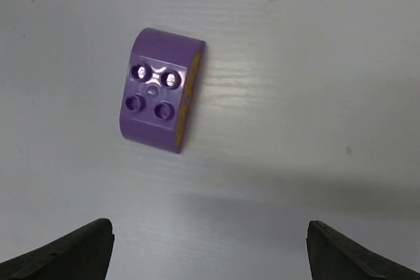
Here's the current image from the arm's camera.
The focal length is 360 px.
1 inch wide hole, the purple brick near <162, 88> pass or not
no
The purple brick near <162, 88> — how long is it? No need to be exact.
2 inches
